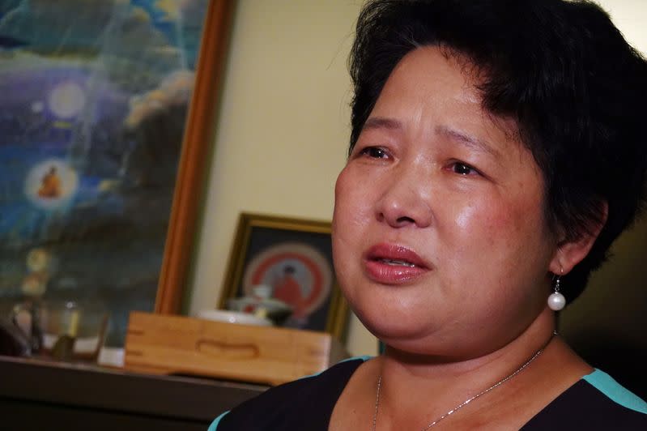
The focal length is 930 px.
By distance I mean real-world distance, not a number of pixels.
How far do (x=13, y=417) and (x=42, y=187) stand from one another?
93 cm

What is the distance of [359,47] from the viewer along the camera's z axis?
1.38 metres

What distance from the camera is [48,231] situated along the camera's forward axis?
8.33 ft

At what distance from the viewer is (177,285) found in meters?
2.48

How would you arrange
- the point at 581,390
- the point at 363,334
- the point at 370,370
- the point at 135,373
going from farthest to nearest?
the point at 363,334 → the point at 135,373 → the point at 370,370 → the point at 581,390

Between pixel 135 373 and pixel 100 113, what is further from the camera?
pixel 100 113

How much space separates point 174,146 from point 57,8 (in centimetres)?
55

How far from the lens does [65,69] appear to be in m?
2.60

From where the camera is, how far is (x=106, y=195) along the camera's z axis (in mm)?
2524

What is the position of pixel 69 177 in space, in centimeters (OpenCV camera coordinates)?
(-70, -10, 255)

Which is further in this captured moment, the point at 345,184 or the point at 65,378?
the point at 65,378

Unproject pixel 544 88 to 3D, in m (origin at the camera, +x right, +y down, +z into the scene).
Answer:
(0.26, -0.15, 1.10)

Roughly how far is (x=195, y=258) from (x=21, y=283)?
0.48 m

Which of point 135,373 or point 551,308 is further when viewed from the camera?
point 135,373

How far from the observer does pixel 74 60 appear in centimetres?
261

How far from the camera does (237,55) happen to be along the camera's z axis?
2.63 meters

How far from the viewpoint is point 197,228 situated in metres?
2.57

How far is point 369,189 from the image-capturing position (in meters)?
1.16

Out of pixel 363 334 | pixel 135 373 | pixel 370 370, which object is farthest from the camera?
pixel 363 334

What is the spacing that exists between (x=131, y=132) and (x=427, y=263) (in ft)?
5.38

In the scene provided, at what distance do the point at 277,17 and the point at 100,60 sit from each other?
513mm

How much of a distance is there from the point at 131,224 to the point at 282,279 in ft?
1.44

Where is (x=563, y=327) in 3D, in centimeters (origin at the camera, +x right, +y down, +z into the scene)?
(38, 18, 148)
